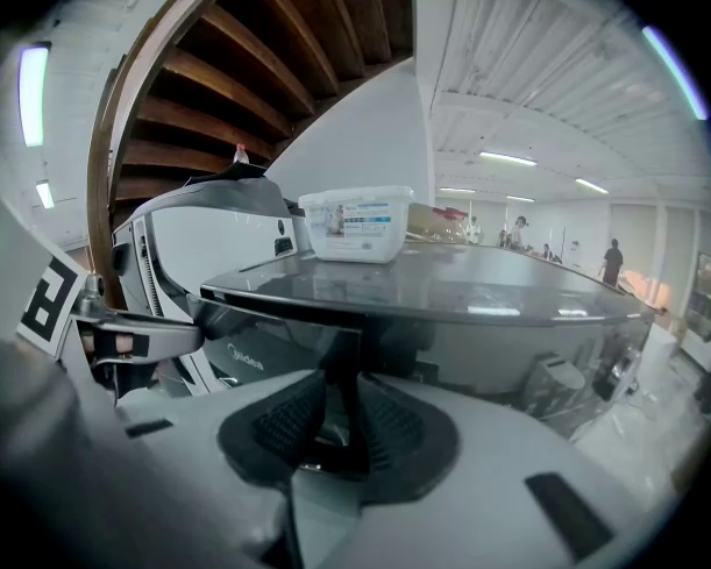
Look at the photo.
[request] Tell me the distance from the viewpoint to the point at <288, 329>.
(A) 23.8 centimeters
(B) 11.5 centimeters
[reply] B
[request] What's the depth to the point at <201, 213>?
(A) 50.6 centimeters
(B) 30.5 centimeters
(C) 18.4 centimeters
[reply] B
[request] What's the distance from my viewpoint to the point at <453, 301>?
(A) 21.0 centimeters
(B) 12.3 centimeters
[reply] B
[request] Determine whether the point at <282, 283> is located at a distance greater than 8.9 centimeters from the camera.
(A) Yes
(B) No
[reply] A
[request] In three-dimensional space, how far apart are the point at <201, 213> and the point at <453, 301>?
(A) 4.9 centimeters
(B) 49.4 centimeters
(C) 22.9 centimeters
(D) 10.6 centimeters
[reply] B
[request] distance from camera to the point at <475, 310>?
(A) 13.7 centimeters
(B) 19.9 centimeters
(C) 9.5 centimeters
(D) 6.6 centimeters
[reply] C
